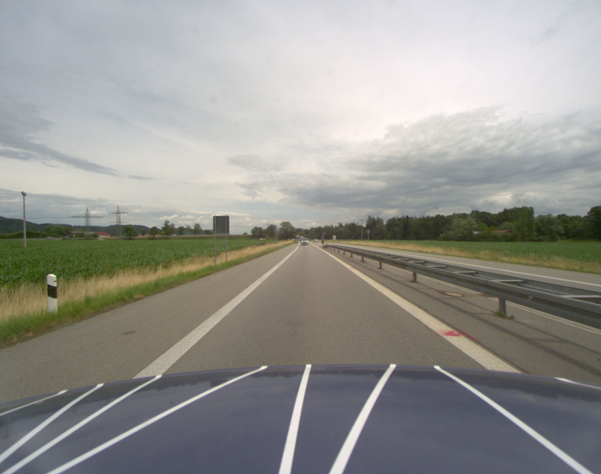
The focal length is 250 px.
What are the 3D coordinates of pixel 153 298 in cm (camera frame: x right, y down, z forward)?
(-438, 186, 761)

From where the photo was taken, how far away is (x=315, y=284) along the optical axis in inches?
353

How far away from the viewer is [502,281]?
9741 mm

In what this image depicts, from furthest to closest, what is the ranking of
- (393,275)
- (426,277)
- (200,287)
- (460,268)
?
1. (460,268)
2. (393,275)
3. (200,287)
4. (426,277)

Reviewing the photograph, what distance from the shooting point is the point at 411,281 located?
32.1 feet

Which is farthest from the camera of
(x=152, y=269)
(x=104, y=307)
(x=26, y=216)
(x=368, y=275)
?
(x=26, y=216)

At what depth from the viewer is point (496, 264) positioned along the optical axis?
15.3m

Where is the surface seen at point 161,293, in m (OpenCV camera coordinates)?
(-4.43, 1.81, 8.10)

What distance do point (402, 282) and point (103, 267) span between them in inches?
922

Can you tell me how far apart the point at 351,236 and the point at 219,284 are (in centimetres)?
6261

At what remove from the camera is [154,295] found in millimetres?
7832

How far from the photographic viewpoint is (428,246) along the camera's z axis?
189 feet

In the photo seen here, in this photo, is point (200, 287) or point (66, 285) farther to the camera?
point (66, 285)

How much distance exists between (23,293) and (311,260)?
603 inches

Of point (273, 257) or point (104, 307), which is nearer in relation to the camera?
point (104, 307)

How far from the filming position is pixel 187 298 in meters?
7.52

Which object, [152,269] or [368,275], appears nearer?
[368,275]

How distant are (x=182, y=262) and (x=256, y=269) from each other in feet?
53.1

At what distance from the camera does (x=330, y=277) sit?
10662 millimetres

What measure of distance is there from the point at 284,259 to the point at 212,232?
245 inches

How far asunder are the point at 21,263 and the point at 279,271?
83.8ft

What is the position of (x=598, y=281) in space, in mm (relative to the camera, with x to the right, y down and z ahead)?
(11394, 1723, 9074)

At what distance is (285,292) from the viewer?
788 centimetres
